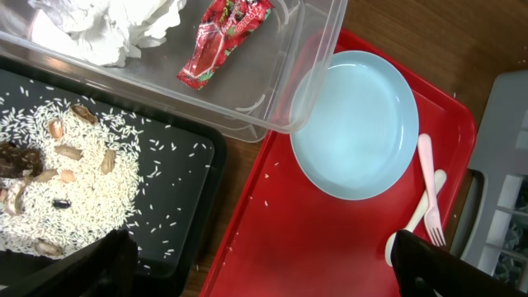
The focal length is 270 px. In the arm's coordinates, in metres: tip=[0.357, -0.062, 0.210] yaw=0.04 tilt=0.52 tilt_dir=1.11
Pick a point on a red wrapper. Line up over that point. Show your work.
Red wrapper: at (233, 16)
Where the gripper would land: (213, 177)
Gap right in the picture ≈ 0.018 m
Gap up in the picture ≈ 0.176 m
Picture right, in the arm's axes = (cos(yaw), sin(yaw)) = (cos(0.04), sin(0.04)) = (0.999, 0.040)
Picture up, in the arm's axes = (-sin(yaw), cos(yaw)) = (-0.040, 0.999)
Move = gap right * picture right + gap up * picture up = 0.018 * (0.999, 0.040) + 0.176 * (-0.040, 0.999) = (0.011, 0.177) m
Target = tip + move = (0.357, -0.062) + (0.011, 0.177) = (0.368, 0.115) m
Length of the move = sqrt(0.011^2 + 0.177^2) = 0.177 m
Lined up to begin with (within 0.02 m)? 0.177 >= 0.02, so no
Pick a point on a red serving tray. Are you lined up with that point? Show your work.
Red serving tray: at (303, 246)
Where the gripper would land: (213, 177)
Gap right in the picture ≈ 0.113 m
Gap up in the picture ≈ -0.090 m
Picture right, in the arm's axes = (cos(yaw), sin(yaw)) = (cos(0.04), sin(0.04)) = (0.999, 0.040)
Picture up, in the arm's axes = (-sin(yaw), cos(yaw)) = (-0.040, 0.999)
Move = gap right * picture right + gap up * picture up = 0.113 * (0.999, 0.040) + (-0.090) * (-0.040, 0.999) = (0.116, -0.085) m
Target = tip + move = (0.357, -0.062) + (0.116, -0.085) = (0.473, -0.147) m
Length of the move = sqrt(0.116^2 + (-0.085)^2) = 0.144 m
Lined up (within 0.02 m)? 0.144 >= 0.02, so no
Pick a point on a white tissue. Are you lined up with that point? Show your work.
White tissue: at (133, 23)
Where the gripper would land: (213, 177)
Gap right in the picture ≈ -0.080 m
Gap up in the picture ≈ 0.150 m
Picture right, in the arm's axes = (cos(yaw), sin(yaw)) = (cos(0.04), sin(0.04)) = (0.999, 0.040)
Picture up, in the arm's axes = (-sin(yaw), cos(yaw)) = (-0.040, 0.999)
Move = gap right * picture right + gap up * picture up = -0.080 * (0.999, 0.040) + 0.150 * (-0.040, 0.999) = (-0.086, 0.147) m
Target = tip + move = (0.357, -0.062) + (-0.086, 0.147) = (0.271, 0.085) m
Length of the move = sqrt((-0.086)^2 + 0.147^2) = 0.170 m
Lined up (within 0.02 m)? 0.170 >= 0.02, so no
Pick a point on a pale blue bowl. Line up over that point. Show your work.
Pale blue bowl: at (355, 143)
Where the gripper would land: (213, 177)
Gap right in the picture ≈ 0.182 m
Gap up in the picture ≈ 0.042 m
Picture right, in the arm's axes = (cos(yaw), sin(yaw)) = (cos(0.04), sin(0.04)) = (0.999, 0.040)
Picture up, in the arm's axes = (-sin(yaw), cos(yaw)) = (-0.040, 0.999)
Move = gap right * picture right + gap up * picture up = 0.182 * (0.999, 0.040) + 0.042 * (-0.040, 0.999) = (0.180, 0.049) m
Target = tip + move = (0.357, -0.062) + (0.180, 0.049) = (0.537, -0.013) m
Length of the move = sqrt(0.180^2 + 0.049^2) = 0.187 m
Lined up to begin with (within 0.02 m)? 0.187 >= 0.02, so no
